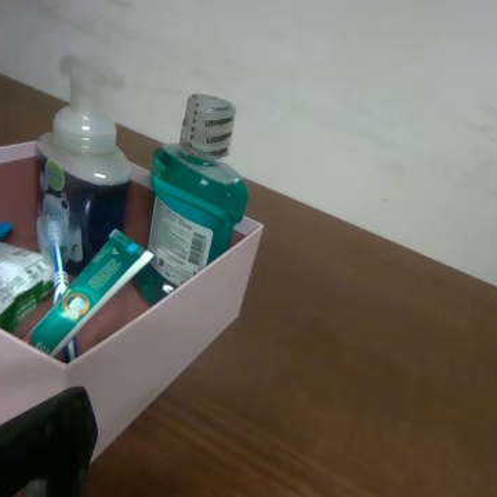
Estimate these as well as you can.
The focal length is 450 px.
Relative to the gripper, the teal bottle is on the left.
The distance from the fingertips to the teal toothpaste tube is 26.9 cm.
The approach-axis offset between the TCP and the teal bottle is 21.4 cm.
